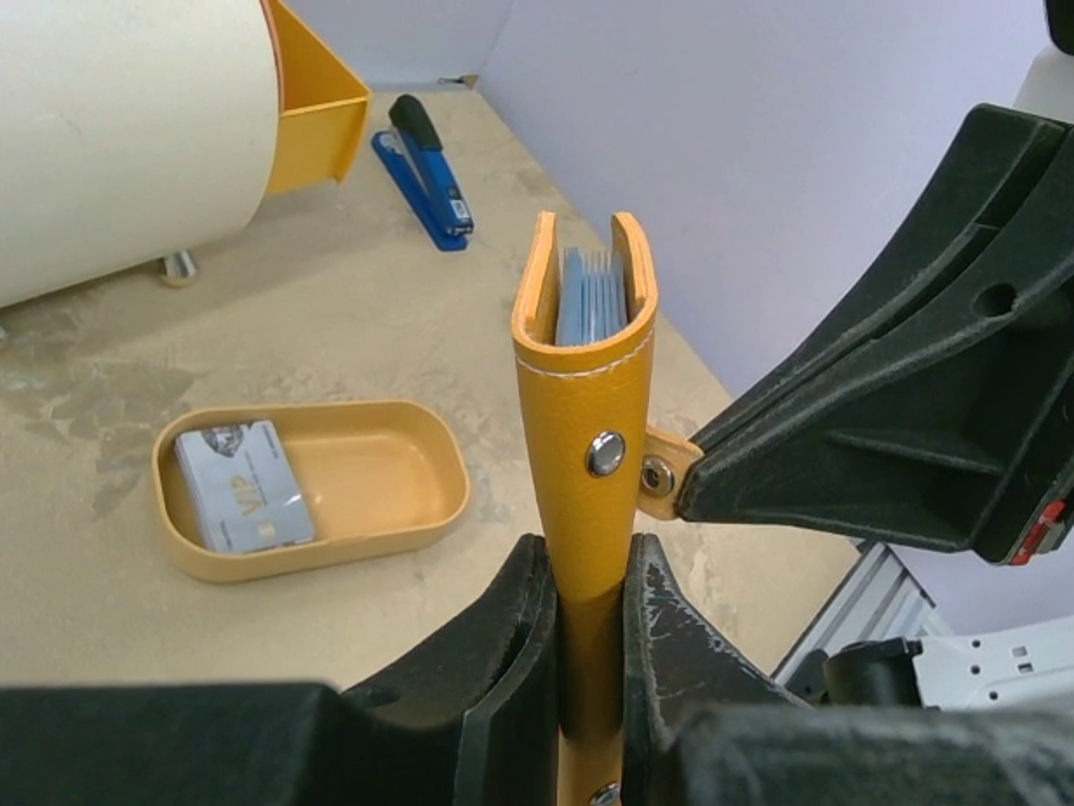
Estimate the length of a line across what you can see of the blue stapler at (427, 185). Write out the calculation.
Physical size ≈ 14.8 cm
Opposite edges: (390, 109), (460, 250)
Size in the image = √((460 - 390)² + (250 - 109)²) = 157 px
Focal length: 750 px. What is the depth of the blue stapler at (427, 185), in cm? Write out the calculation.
Distance = focal length × physical size / size in the image = 750 × 14.8 / 157 = 70.7 cm
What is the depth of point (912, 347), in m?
0.163
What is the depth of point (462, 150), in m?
0.812
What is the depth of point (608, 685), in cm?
12.0
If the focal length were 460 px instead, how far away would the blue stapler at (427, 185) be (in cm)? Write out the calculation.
Distance = focal length × physical size / size in the image = 460 × 14.8 / 157 = 43.4 cm
